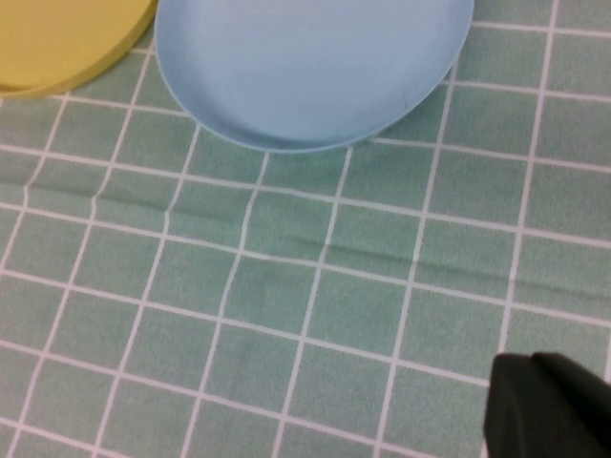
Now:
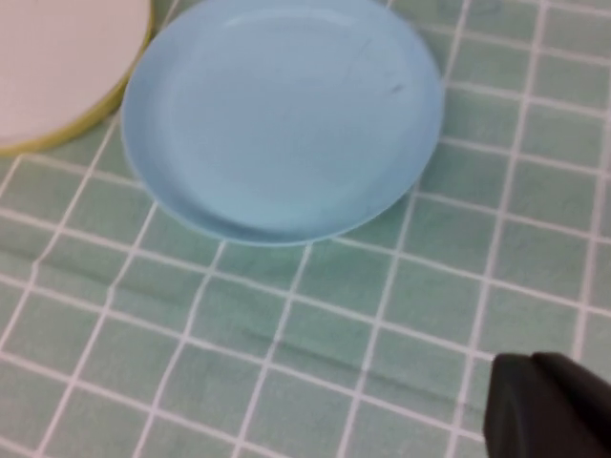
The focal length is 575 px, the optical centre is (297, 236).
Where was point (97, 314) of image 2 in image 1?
[157, 239]
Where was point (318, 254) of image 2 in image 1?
[358, 157]
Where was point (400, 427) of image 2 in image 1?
[455, 310]
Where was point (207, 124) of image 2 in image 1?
[236, 45]
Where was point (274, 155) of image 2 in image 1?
[305, 66]
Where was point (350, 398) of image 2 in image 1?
[404, 287]
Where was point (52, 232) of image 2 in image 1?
[104, 168]
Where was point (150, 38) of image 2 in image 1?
out of view
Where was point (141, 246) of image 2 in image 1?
[189, 171]
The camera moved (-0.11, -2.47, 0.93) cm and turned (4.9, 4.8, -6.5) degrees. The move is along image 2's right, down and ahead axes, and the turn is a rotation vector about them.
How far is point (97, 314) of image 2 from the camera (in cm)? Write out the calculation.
Match in image 1: (157, 239)
Lens distortion: small
With the camera's turn undone = (157, 239) rotated by (-4.9, -4.8, 6.5) degrees = (102, 270)
Parallax in y = 270 - 314 = -44 px
Pixels from centre = 270 - 236 = 34 px
Depth = (focal length * move down - pixels from centre * move ahead) / parallax = (575 * (-2.47) - 34 * 0.93) / (-44) = (-1420.25 - 31.62) / (-44) = -1451.87 / (-44) = 33.0 cm
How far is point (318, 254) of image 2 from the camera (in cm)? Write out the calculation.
Match in image 1: (358, 157)
Lens distortion: small
With the camera's turn undone = (358, 157) rotated by (-4.9, -4.8, 6.5) degrees = (315, 211)
Parallax in y = 211 - 254 = -43 px
Pixels from centre = 211 - 236 = -25 px
Depth = (focal length * move down - pixels from centre * move ahead) / parallax = (575 * (-2.47) - (-25) * 0.93) / (-43) = (-1420.25 - (-23.25)) / (-43) = -1397 / (-43) = 32.5 cm
